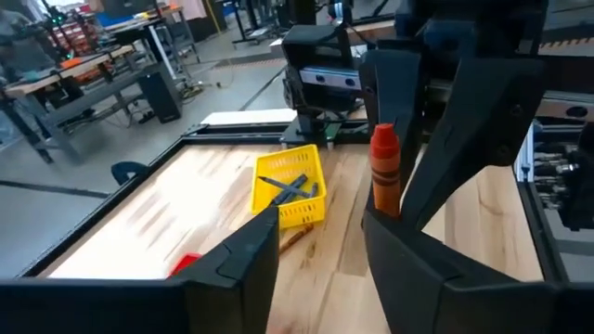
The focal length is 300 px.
> i need the depth for the red-orange crayon at (384, 147)
Approximately 8.8 cm.
> Q: in the tool frame, how should the end effector translate to align with the red-orange crayon at (384, 147)?
Right: 1.5 cm, up: 3.1 cm.
